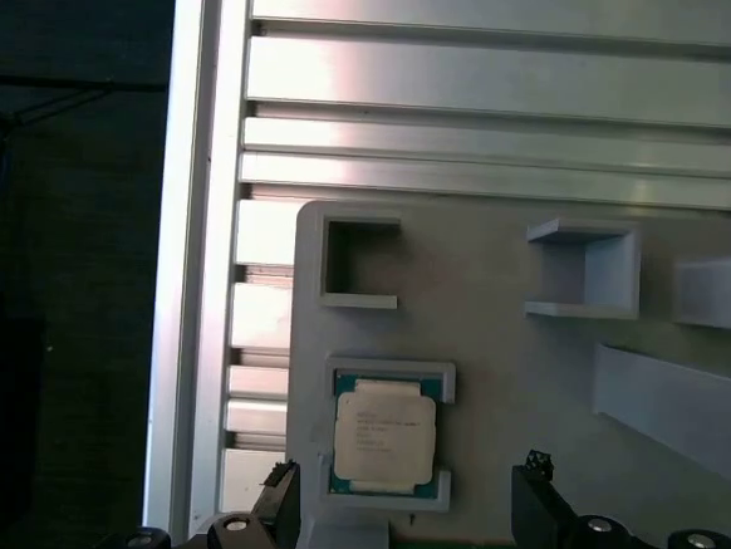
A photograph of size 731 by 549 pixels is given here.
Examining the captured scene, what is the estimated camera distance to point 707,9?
0.234 metres

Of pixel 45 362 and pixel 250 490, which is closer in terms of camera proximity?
pixel 250 490

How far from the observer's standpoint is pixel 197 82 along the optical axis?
0.787 ft

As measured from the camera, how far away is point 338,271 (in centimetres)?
22.3

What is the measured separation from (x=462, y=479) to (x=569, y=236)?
119mm

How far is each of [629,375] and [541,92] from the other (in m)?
0.135

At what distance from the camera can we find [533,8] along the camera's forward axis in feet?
0.776

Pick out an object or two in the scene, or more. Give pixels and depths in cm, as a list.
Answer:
- cpu [382,435]: 21.3 cm

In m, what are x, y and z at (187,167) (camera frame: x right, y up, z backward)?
(-0.085, 0.051, -0.239)

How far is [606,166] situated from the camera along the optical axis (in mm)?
235

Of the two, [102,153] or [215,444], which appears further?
[102,153]

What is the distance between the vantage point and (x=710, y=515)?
22.5cm

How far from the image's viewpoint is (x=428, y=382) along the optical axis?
217mm

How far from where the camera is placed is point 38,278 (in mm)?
1089

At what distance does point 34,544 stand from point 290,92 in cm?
126.9

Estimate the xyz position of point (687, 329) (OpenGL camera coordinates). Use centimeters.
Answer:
(15.0, -2.6, -22.6)

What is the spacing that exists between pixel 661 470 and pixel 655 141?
155 millimetres

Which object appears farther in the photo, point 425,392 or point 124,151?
point 124,151
